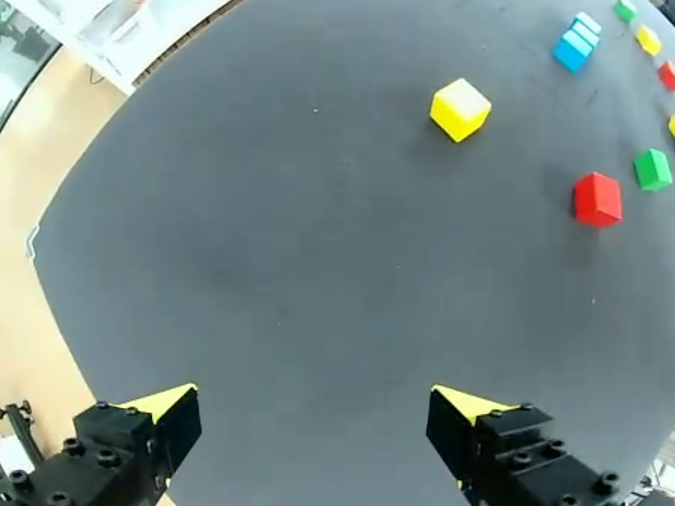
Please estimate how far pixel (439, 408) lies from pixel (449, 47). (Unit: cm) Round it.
28
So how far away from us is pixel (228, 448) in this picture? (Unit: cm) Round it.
19
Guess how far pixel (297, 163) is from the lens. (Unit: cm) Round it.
22
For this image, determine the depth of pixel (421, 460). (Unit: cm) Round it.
18
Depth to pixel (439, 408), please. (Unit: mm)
94
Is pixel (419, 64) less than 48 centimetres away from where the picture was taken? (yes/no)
Yes
